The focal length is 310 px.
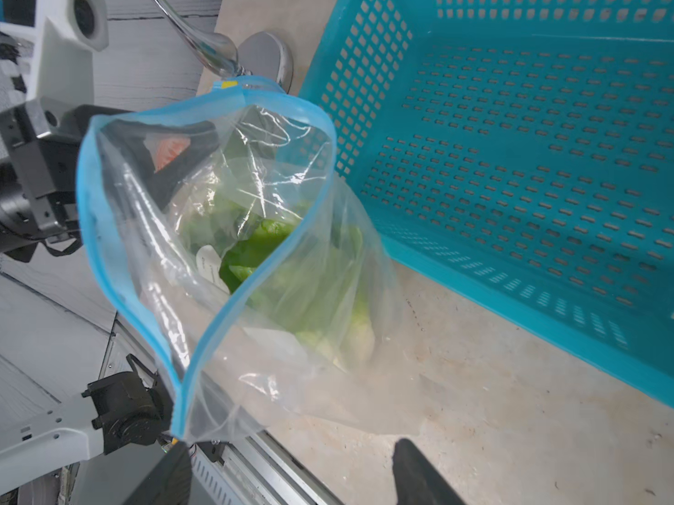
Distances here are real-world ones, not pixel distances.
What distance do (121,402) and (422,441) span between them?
35.6 centimetres

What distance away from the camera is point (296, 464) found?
37.6 cm

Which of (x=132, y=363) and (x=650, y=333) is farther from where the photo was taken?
(x=132, y=363)

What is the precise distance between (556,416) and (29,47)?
0.439 metres

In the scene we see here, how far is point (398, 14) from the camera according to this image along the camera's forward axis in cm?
33.1

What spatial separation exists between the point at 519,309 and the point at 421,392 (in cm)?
15.2

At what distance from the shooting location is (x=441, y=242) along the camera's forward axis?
0.319 m

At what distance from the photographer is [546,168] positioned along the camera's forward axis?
301 mm

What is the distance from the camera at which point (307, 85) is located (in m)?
0.306

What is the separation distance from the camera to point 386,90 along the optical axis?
363mm

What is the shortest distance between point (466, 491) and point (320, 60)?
1.295 ft

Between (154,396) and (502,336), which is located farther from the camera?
(154,396)

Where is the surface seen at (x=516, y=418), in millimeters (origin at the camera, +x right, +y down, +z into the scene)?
(151, 132, 281)

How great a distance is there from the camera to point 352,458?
0.341m

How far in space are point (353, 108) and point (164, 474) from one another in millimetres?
341

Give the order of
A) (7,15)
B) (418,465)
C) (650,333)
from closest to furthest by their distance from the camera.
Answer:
1. (418,465)
2. (7,15)
3. (650,333)

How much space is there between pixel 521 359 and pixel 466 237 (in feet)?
0.361

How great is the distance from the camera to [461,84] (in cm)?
34.4

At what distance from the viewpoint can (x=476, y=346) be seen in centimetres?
30.3

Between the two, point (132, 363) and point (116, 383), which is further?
point (132, 363)

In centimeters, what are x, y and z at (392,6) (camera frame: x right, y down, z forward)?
(5.1, -22.3, 32.1)

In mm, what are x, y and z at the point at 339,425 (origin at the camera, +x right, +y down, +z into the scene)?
(1, 187, 354)

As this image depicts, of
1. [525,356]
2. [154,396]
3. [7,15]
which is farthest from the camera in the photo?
[154,396]
